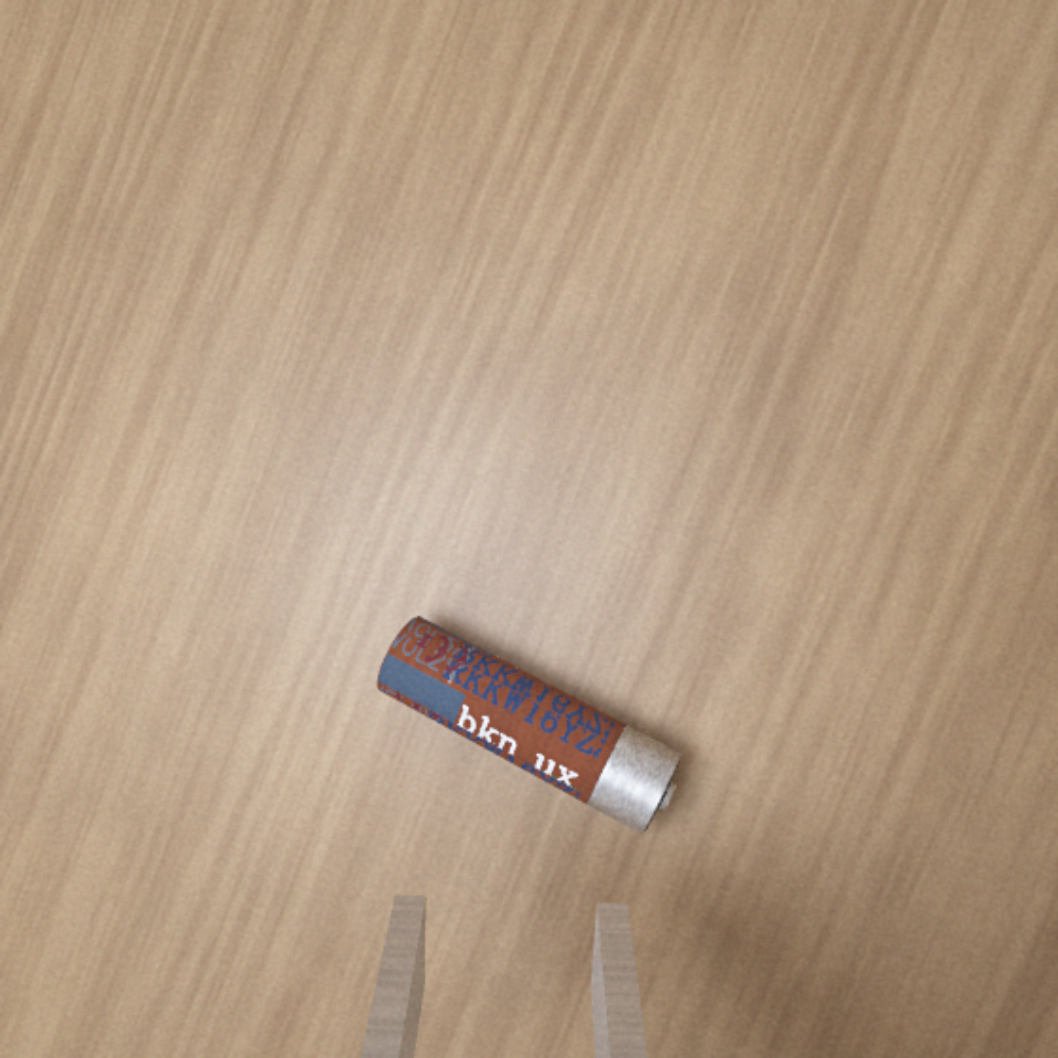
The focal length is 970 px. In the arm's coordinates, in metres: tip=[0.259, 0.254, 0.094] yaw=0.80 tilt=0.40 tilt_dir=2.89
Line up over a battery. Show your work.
Battery: pixel (529, 724)
Spot straight below the gripper: (562, 847)
Gap right in the picture ≈ -0.004 m
Gap up in the picture ≈ 0.023 m
Picture right, in the arm's axes = (cos(yaw), sin(yaw)) = (cos(0.80), sin(0.80)) = (0.697, 0.717)
Picture up, in the arm's axes = (-sin(yaw), cos(yaw)) = (-0.717, 0.697)
Move = gap right × picture right + gap up × picture up = -0.004 × (0.697, 0.717) + 0.023 × (-0.717, 0.697) = (-0.019, 0.013) m
Goal = tip + move = (0.259, 0.254) + (-0.019, 0.013) = (0.240, 0.267) m
Length of the move = √((-0.019)² + 0.013²) = 0.023 m
Lined up already (within 0.02 m)? 0.023 ≥ 0.02, so no
